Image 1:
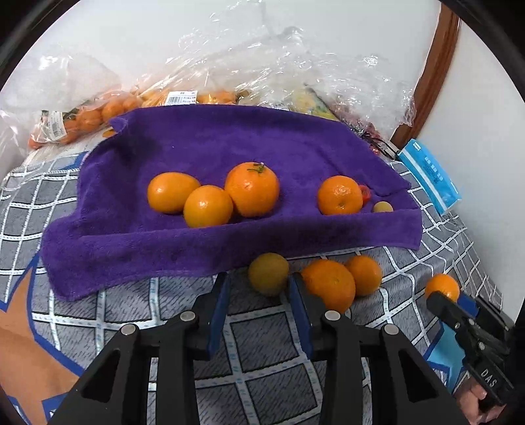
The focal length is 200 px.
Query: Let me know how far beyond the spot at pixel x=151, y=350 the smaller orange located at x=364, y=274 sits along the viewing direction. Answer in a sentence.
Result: The smaller orange located at x=364, y=274 is farther by 6.9 cm.
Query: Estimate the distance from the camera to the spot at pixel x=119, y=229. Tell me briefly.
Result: Looks like 11.3 cm.
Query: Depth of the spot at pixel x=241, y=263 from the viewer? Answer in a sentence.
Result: It's about 13.1 cm away.
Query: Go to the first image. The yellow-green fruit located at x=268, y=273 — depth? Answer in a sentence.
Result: I'd estimate 11.4 cm.
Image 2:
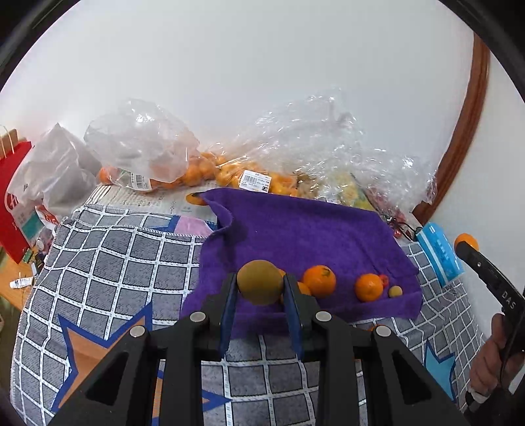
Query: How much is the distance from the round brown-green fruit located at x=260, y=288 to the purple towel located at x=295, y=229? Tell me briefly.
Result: Roughly 23.7 cm.
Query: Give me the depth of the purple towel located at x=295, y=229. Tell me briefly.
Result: Close to 33.5 cm.
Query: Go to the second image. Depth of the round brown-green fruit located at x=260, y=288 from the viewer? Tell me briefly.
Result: 10.8 cm or so.
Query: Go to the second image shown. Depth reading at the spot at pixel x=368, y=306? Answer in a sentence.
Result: Its depth is about 21.1 cm.
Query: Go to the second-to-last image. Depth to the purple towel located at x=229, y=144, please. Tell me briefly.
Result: Roughly 22.9 cm from the viewpoint.
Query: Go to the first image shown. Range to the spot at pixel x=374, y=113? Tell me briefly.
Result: Close to 31.2 cm.
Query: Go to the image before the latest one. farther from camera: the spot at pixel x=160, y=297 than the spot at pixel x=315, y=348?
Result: yes
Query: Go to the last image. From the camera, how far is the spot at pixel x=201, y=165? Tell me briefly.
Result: Close to 38.1 cm.
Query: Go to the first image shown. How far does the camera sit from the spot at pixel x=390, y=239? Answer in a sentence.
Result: I'd say 18.0 cm.
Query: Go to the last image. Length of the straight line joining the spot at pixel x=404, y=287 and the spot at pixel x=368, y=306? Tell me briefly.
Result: Roughly 13.6 cm in a straight line.
